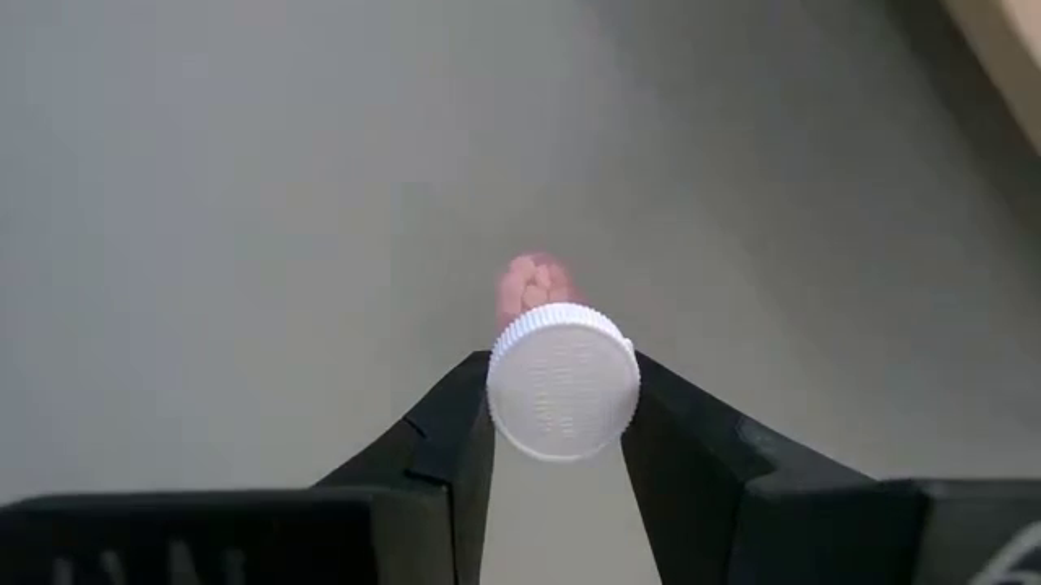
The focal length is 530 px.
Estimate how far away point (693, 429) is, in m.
0.07
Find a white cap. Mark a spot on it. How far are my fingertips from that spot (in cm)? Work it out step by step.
Where the fingertips would meet: at (563, 381), depth ~ 10.9 cm
White cap: at (563, 384), depth ~ 7.6 cm
Ahead = object depth - fingertip depth = 7.6 - 10.9 = -3.3 cm
Right of the fingertips ~ -0.3 cm
Down from the fingertips ~ -0.5 cm
Total distance = sqrt(ahead**2 + right**2 + down**2) = sqrt((-3.3)**2 + (-0.3)**2 + (-0.5)**2) = 3.4 cm
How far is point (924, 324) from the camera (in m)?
0.14
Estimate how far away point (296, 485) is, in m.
0.18
